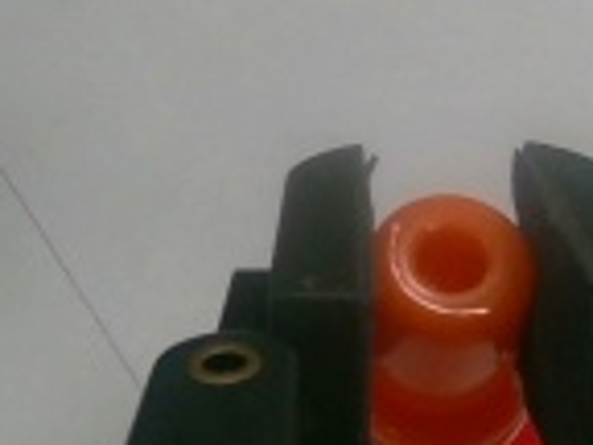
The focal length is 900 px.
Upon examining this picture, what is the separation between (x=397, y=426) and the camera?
3.71 inches

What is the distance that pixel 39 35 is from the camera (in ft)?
0.98

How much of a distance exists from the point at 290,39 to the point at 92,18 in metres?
0.07

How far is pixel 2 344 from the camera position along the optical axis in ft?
0.69

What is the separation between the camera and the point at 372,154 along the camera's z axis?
239 millimetres

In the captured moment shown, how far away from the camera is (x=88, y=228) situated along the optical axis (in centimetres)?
23.4

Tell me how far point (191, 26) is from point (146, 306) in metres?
0.11

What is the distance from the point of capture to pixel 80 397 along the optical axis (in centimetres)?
19.9

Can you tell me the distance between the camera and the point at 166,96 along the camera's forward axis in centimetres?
26.7

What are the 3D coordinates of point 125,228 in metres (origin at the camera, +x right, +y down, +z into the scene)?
(-0.043, 0.001, 0.232)

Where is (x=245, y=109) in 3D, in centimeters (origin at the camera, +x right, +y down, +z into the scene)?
(-1.4, -3.3, 25.8)

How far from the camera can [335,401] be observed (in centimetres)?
7.4

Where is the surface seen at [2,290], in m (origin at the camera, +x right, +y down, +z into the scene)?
(-0.071, 0.016, 0.224)

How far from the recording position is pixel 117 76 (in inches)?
10.93

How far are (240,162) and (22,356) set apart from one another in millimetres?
74
